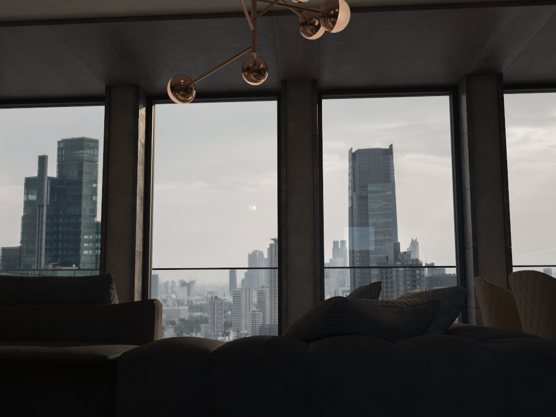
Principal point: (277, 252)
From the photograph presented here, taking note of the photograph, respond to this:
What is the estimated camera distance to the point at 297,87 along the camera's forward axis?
5.10 metres

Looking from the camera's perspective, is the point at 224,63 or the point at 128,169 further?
the point at 128,169

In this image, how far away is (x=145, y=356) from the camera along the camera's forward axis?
1.05 meters

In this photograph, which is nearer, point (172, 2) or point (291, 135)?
point (172, 2)

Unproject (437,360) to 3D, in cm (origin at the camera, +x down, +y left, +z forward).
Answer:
(23, -34, 101)

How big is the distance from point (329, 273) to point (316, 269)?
333 millimetres

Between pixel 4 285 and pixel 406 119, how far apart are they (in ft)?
15.5

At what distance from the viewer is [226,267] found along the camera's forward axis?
5.23 m

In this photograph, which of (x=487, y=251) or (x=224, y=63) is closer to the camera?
(x=224, y=63)

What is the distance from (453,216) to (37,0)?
170 inches

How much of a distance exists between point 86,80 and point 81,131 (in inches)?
25.1

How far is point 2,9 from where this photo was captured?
3915 millimetres

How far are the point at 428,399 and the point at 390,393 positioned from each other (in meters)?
0.08

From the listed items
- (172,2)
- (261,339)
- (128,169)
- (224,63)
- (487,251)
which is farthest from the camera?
(128,169)

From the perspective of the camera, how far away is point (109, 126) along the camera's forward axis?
519 centimetres

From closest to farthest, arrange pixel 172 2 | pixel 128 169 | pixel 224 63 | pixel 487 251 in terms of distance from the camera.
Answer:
pixel 224 63, pixel 172 2, pixel 487 251, pixel 128 169

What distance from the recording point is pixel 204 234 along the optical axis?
5.28m

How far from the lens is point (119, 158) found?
16.9 feet

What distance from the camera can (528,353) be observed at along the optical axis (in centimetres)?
102

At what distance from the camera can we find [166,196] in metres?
5.35

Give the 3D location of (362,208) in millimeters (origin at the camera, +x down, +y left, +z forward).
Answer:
(-474, -916, 5204)

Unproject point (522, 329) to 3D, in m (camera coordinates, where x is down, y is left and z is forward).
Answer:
(0.46, -1.46, 2.87)

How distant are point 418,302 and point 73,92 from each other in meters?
5.14
